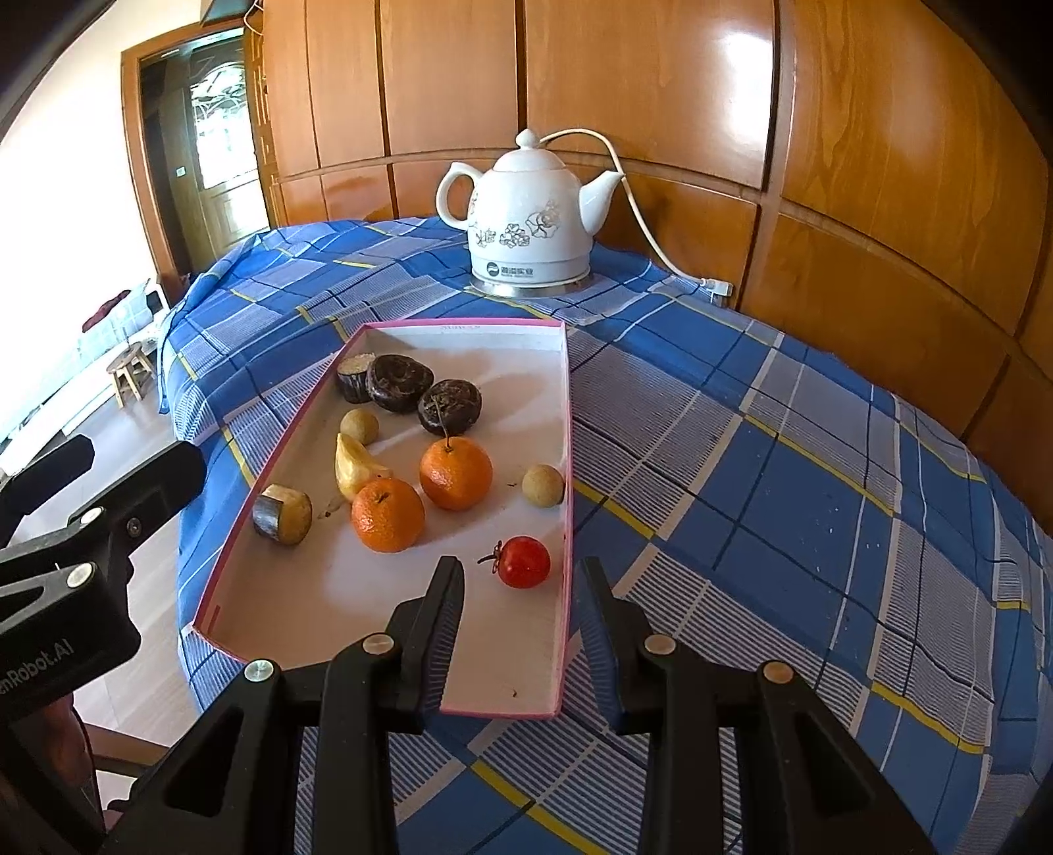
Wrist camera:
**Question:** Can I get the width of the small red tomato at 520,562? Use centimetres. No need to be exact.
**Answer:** 3 centimetres

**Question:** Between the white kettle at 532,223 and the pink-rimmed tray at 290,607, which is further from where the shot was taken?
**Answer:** the white kettle

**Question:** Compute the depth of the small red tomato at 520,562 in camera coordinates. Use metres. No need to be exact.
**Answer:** 0.19 metres

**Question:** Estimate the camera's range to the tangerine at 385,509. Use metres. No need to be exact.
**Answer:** 0.19 metres

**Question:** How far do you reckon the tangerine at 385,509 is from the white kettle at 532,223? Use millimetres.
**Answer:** 338 millimetres

